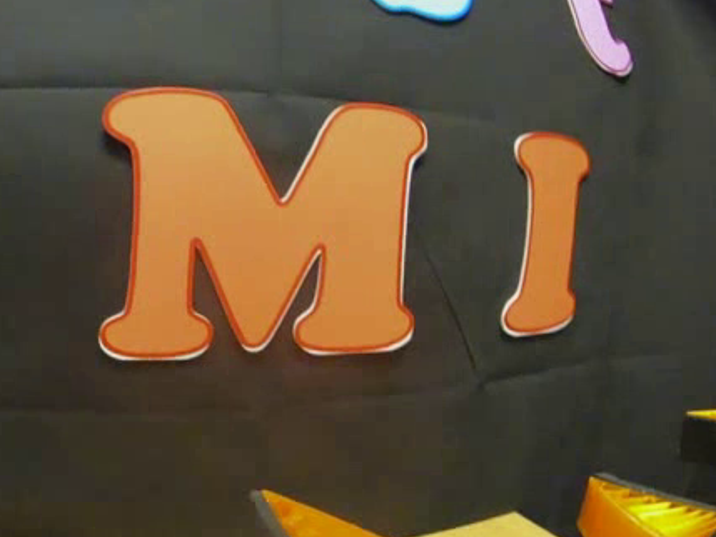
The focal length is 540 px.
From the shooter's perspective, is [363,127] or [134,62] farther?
[363,127]

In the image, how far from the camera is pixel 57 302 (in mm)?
384

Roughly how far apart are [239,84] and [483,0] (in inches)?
12.99

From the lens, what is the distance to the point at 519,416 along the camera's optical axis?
653 millimetres

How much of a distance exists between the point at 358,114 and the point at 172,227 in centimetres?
20.0

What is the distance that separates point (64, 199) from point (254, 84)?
198 millimetres

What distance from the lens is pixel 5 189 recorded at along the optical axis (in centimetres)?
35.0

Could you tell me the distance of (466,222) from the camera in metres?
0.547

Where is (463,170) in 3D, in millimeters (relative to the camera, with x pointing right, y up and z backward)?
(113, 107, -536)

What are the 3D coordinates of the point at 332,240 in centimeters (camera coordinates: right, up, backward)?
(-2.1, 2.7, -46.5)

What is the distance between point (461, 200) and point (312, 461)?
327 millimetres

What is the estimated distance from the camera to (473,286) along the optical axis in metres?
0.564

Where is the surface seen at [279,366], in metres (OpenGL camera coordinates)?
(-0.068, -0.100, -0.478)

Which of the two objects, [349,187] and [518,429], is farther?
[518,429]

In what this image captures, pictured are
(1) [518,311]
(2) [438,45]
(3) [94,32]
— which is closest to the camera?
(3) [94,32]

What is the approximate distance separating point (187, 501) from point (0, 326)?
10.82 inches

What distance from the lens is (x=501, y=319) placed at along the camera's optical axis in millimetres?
594

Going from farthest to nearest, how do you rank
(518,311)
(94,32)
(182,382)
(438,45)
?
1. (518,311)
2. (438,45)
3. (182,382)
4. (94,32)

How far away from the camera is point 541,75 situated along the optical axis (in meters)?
0.589

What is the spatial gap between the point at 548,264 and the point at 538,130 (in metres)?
0.166

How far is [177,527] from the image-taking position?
0.477 m

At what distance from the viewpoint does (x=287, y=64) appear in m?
0.442

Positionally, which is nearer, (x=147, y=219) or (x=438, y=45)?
(x=147, y=219)
